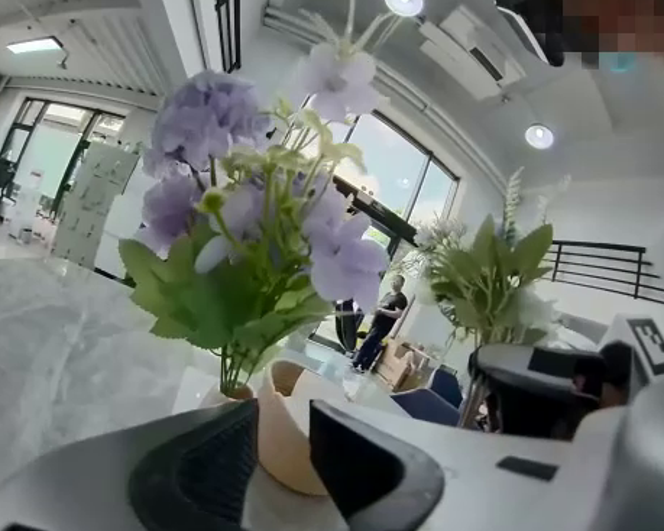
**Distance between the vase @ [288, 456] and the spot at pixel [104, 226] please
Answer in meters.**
3.047 m.

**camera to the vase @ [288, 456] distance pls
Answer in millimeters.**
186 mm.

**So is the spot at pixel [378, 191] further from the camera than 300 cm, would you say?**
Yes.

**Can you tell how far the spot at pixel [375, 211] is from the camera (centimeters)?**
361.6 cm.

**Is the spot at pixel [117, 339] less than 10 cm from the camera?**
No.

